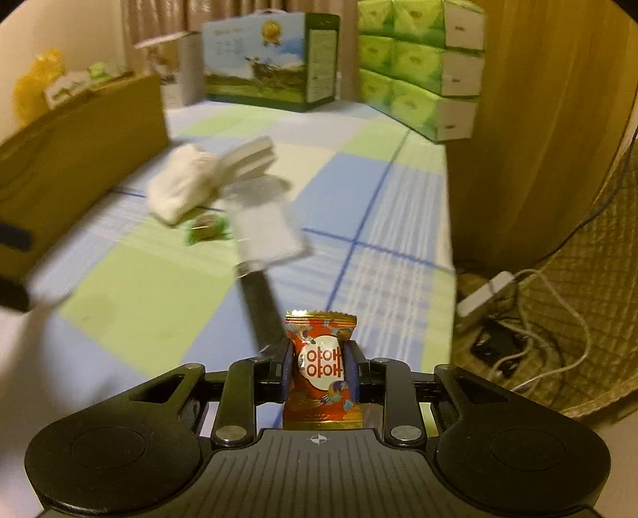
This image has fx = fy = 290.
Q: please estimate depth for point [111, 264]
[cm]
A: Estimated at 23.4 centimeters.
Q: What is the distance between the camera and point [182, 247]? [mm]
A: 251 millimeters from the camera.
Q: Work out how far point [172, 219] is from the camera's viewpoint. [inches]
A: Its depth is about 10.6 inches.
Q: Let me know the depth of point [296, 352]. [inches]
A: Around 5.3 inches.
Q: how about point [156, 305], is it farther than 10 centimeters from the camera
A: yep
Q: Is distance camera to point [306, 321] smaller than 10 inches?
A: yep
